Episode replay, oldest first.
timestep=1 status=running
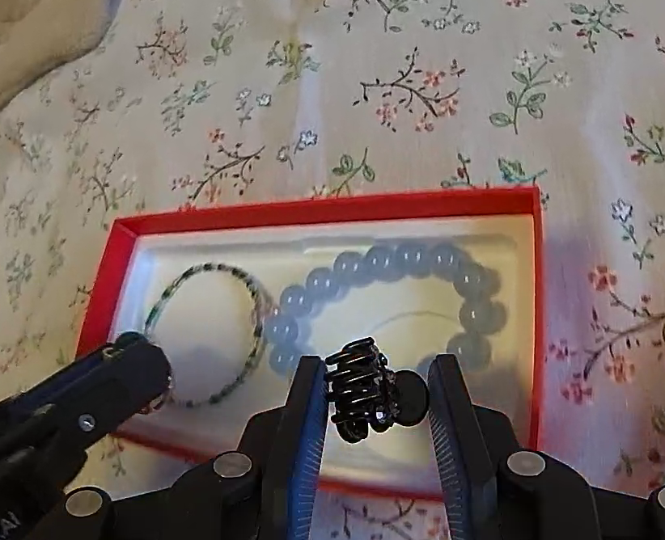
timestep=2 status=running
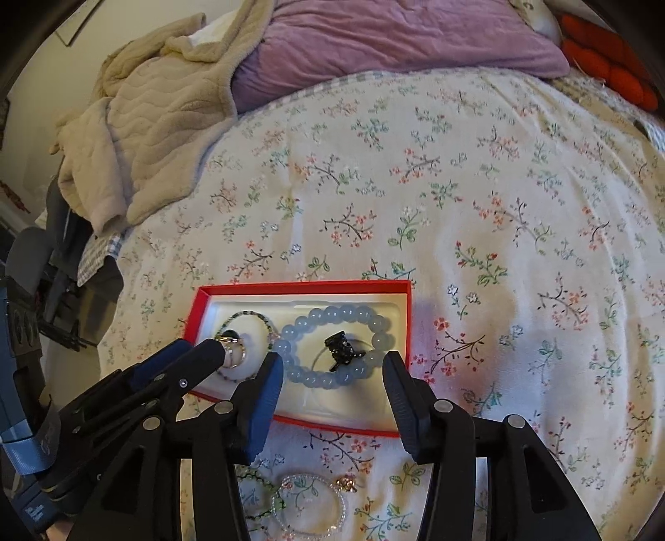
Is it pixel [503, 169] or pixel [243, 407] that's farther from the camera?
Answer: Between pixel [503, 169] and pixel [243, 407], the one lying at greater depth is pixel [503, 169].
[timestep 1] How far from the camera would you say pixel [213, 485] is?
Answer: Seen from the camera, pixel [213, 485] lies at a depth of 7.7cm.
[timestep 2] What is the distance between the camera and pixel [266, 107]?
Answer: Pixel [266, 107] sits 41.6cm from the camera.
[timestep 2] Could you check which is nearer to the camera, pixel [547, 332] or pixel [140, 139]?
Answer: Of pixel [547, 332] and pixel [140, 139], the one in front from the camera's view is pixel [547, 332].
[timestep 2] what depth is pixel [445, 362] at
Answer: The z-distance from the camera to pixel [445, 362] is 17.4cm.
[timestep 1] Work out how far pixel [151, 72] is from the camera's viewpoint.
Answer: From where the picture was taken, pixel [151, 72] is about 34.9cm away.
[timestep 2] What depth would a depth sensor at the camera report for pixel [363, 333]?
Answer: Judging by eye, pixel [363, 333] is 16.4cm from the camera.
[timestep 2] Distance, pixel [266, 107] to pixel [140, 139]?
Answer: A straight line from pixel [266, 107] to pixel [140, 139] would be 36.9cm long.
